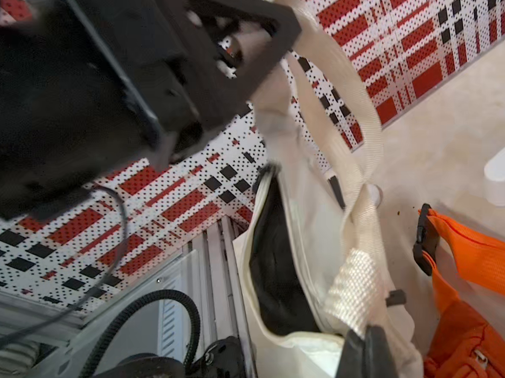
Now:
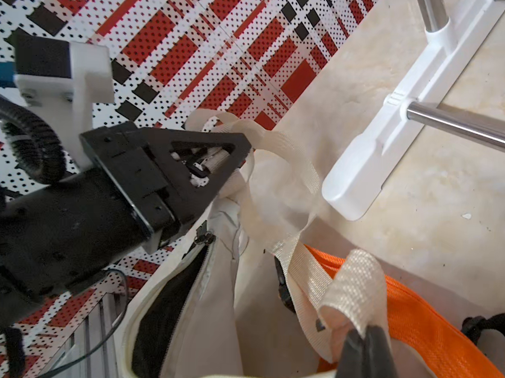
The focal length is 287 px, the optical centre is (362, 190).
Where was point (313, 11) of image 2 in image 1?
[460, 20]
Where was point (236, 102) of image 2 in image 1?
[376, 83]
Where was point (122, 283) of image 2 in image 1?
[238, 211]
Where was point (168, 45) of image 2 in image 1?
[349, 19]
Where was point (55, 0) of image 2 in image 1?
out of view
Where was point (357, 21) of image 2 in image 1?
[491, 39]
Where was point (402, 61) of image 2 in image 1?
out of view
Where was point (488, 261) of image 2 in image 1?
out of view
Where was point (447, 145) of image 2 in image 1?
out of view
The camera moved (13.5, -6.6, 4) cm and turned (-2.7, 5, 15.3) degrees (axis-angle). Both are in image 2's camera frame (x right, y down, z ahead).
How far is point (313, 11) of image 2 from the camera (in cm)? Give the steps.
Match in image 1: (460, 20)
Lens distortion: small, but non-square pixels can throw off triangulation
Depth by eye ≈ 49.1 cm
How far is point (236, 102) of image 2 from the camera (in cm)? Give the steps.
Match in image 1: (376, 83)
Lens distortion: small, but non-square pixels can throw off triangulation
Depth by eye ≈ 47.0 cm
